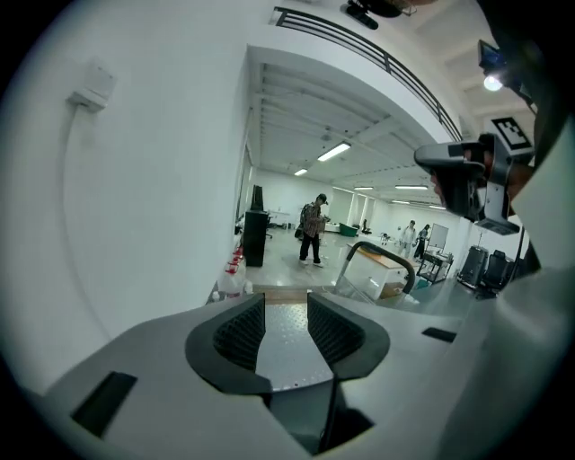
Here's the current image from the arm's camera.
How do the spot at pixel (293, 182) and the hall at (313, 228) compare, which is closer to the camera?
The hall at (313, 228).

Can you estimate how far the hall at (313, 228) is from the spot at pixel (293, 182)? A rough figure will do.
346 cm.

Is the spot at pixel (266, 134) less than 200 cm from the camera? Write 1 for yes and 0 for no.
0

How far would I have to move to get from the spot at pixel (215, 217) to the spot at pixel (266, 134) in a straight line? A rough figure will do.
277 cm.

